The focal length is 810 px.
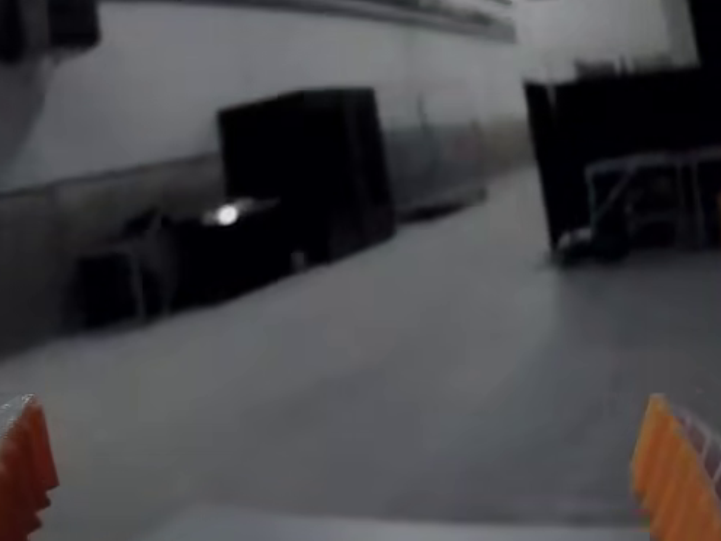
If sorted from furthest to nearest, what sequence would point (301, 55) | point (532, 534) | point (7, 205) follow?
1. point (301, 55)
2. point (7, 205)
3. point (532, 534)

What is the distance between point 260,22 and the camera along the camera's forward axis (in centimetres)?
601.6

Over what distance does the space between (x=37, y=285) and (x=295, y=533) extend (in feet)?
12.588

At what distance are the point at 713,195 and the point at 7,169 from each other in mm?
5602

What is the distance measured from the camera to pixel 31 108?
14.685ft

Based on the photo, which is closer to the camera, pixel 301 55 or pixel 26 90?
pixel 26 90

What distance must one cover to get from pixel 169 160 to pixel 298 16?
72.96 inches

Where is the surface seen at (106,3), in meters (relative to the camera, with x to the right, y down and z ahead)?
(-1.676, -1.800, 4.845)

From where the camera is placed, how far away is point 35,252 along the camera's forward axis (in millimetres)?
4594

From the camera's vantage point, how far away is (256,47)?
6.018 metres

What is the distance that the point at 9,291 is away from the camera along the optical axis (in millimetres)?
4447

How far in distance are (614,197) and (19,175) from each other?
200.91 inches

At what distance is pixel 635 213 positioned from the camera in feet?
22.786

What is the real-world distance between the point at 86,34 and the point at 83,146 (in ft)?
2.424

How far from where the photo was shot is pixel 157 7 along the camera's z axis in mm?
5205

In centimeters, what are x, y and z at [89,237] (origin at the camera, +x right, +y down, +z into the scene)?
(-173.7, -21.8, 491.3)

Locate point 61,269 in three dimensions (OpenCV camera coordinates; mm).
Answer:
(-1874, -13, 4759)

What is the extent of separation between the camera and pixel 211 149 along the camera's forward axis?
5.712m

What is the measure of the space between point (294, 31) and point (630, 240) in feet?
11.632

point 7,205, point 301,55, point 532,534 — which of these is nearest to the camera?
point 532,534

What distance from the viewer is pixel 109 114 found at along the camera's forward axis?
4971 millimetres

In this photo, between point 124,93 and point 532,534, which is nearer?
point 532,534

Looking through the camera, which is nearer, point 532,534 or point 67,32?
point 532,534
